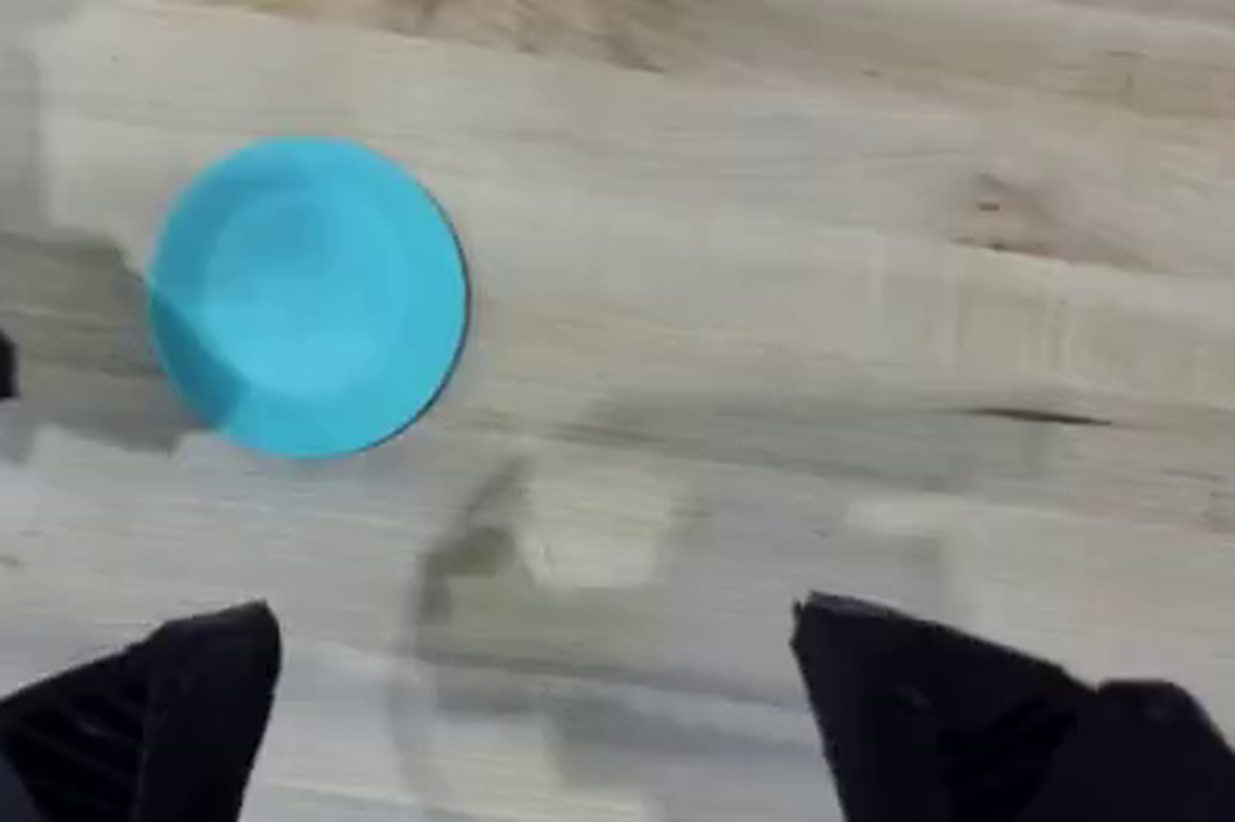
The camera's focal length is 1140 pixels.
[request] Quick check: width of the light-blue disc?
[reply] About 0.115 m.
